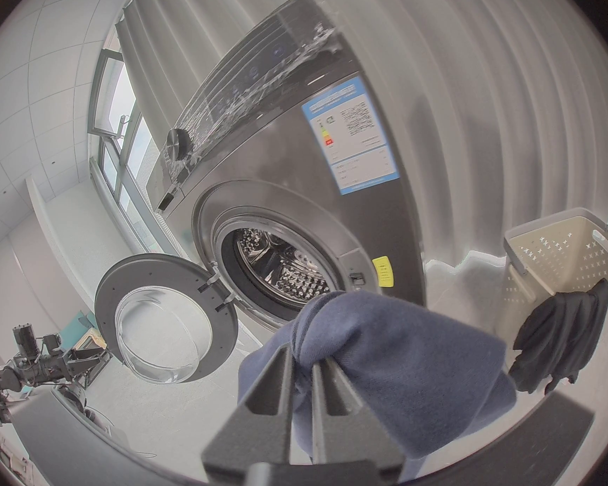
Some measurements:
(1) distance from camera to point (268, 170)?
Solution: 22.9 cm
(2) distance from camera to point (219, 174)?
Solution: 26.5 cm
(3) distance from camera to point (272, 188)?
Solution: 24.7 cm
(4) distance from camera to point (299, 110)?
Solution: 17.0 cm
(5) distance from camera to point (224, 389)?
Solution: 65.3 cm
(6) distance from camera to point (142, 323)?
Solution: 37.1 cm
